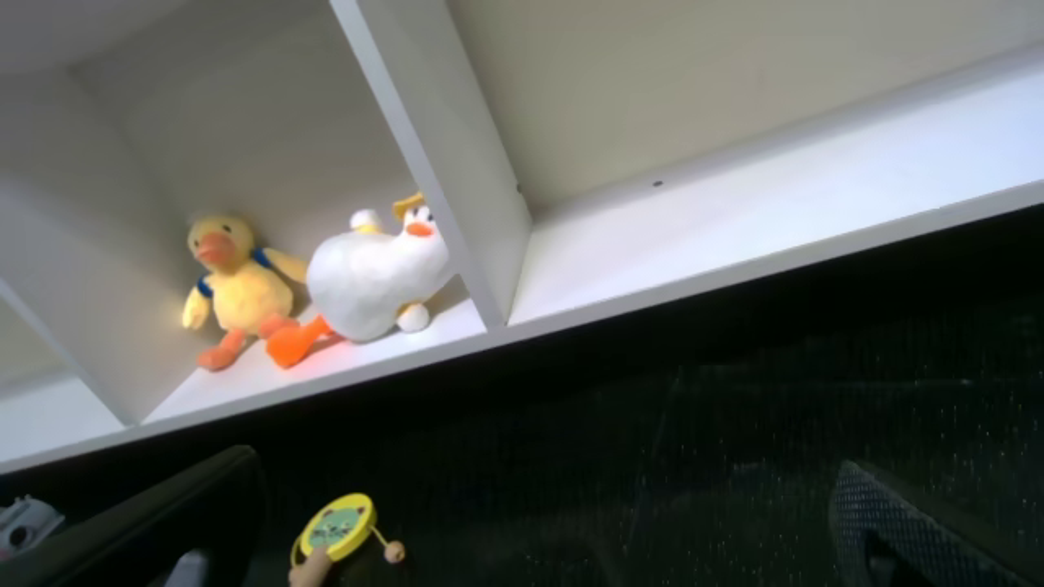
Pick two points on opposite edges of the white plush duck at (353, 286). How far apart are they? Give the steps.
Real size ≈ 7.4 cm
Edge pixels: (337, 235), (370, 339)
Size in the image = √((370 − 337)² + (339 − 235)²) = 109 px
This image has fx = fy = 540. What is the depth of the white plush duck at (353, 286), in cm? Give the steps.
Depth = focal length × real size ÷ size in the image = 540 × 7.4 ÷ 109 = 36.7 cm
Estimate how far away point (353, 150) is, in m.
0.43
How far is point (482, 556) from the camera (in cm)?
29.9
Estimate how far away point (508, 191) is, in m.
0.43
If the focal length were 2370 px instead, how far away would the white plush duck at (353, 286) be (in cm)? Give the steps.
Depth = focal length × real size ÷ size in the image = 2370 × 7.4 ÷ 109 = 160.9 cm
